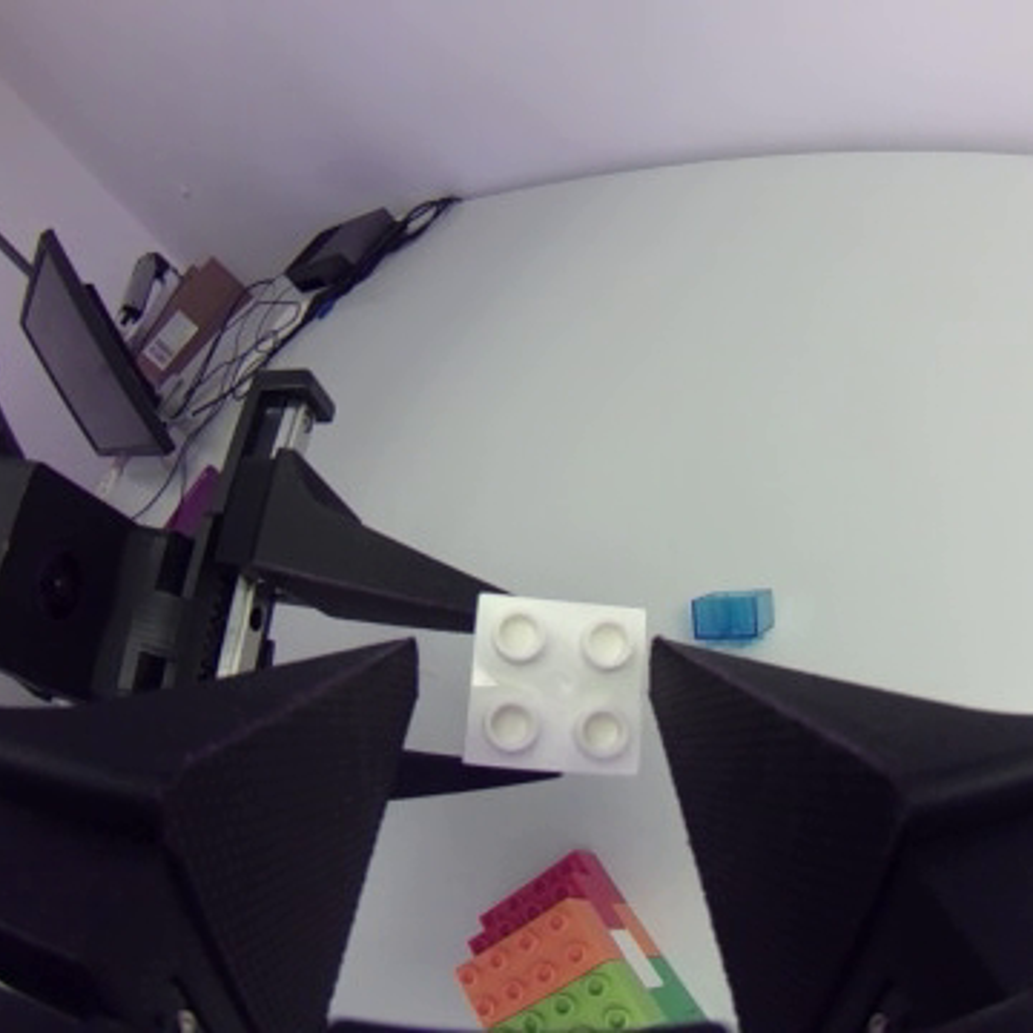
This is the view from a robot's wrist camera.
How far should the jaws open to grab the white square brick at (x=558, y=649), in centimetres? 3.1 centimetres
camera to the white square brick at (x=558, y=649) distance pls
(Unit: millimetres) 115 millimetres
